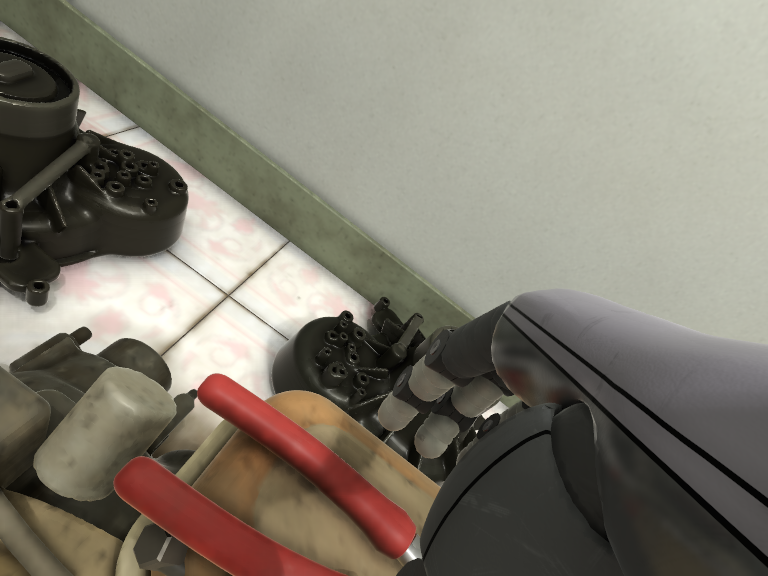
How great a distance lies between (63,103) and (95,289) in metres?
0.20

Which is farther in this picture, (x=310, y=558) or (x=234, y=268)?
(x=234, y=268)

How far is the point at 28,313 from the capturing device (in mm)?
460

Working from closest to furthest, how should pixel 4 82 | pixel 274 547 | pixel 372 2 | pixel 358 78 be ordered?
pixel 274 547 → pixel 4 82 → pixel 372 2 → pixel 358 78

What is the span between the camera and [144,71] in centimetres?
66.9

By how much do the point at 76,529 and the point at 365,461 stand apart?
0.12m

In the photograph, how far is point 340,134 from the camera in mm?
635

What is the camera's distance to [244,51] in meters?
0.62

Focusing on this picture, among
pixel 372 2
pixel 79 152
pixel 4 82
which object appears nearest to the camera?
pixel 4 82

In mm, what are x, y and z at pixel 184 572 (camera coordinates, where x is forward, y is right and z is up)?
(150, -66, -94)

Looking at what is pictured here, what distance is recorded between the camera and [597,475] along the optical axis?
2.51 inches

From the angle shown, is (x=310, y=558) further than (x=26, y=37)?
No

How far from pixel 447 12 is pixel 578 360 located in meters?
0.55

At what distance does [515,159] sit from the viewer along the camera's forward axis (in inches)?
22.79

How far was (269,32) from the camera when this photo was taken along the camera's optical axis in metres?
0.59

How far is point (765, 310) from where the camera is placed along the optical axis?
579 mm

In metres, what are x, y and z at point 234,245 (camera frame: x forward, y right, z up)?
(0.675, -0.224, 0.064)

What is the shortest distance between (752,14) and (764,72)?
0.06 meters

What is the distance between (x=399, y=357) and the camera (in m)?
0.55

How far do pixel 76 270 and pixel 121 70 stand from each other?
352 millimetres

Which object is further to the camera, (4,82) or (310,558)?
(4,82)

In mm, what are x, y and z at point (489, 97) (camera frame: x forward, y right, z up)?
(551, 129, 233)

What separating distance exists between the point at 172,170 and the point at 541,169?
0.48m
